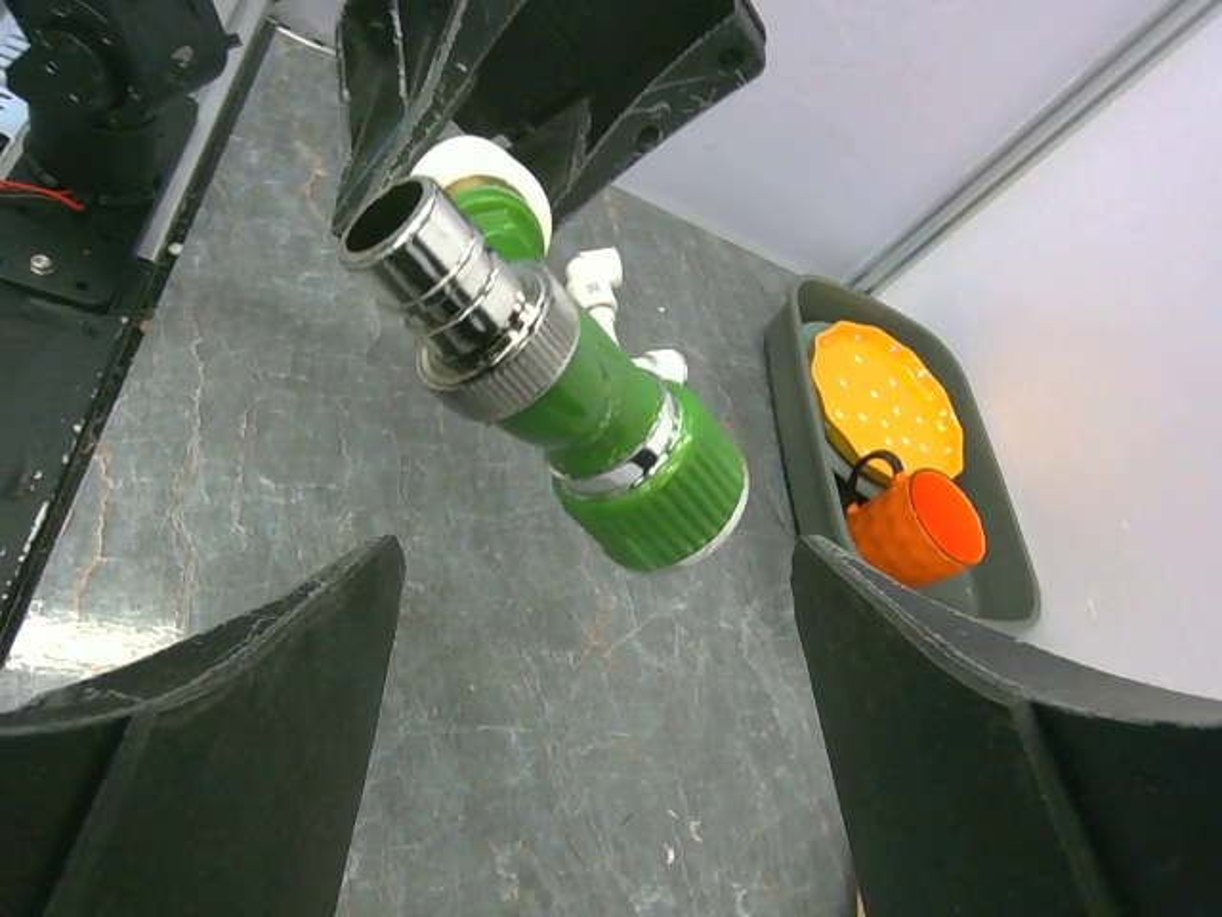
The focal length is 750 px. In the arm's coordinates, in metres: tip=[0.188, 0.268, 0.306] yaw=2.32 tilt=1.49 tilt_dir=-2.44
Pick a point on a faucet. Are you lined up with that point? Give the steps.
Faucet: at (602, 430)
Spot straight below the gripper: (597, 564)
Offset right in the picture ≈ -0.017 m
Offset up in the picture ≈ 0.009 m
Picture right, in the arm's axes = (cos(yaw), sin(yaw)) = (cos(2.32), sin(2.32)) = (-0.681, 0.732)
Picture up, in the arm's axes = (-sin(yaw), cos(yaw)) = (-0.732, -0.681)
Move = offset right · picture right + offset up · picture up = -0.017 · (-0.681, 0.732) + 0.009 · (-0.732, -0.681) = (0.005, -0.019) m
Target = tip + move = (0.188, 0.268) + (0.005, -0.019) = (0.193, 0.249) m
Distance to move = √(0.005² + (-0.019)²) = 0.01965 m
Lined up (within 0.02 m)? 0.01965 < 0.02, so yes
